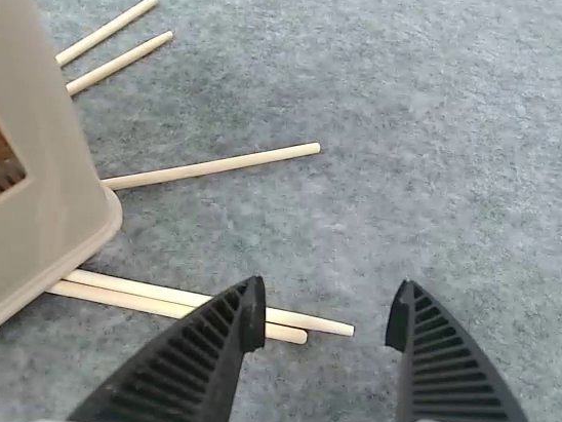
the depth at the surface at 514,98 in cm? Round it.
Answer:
27
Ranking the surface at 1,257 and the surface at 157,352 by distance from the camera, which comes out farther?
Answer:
surface at 1,257
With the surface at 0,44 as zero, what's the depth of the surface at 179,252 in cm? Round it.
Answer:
9
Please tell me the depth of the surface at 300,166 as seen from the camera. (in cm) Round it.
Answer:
23
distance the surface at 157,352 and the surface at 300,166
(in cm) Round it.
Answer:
15
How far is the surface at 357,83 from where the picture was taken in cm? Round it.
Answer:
27
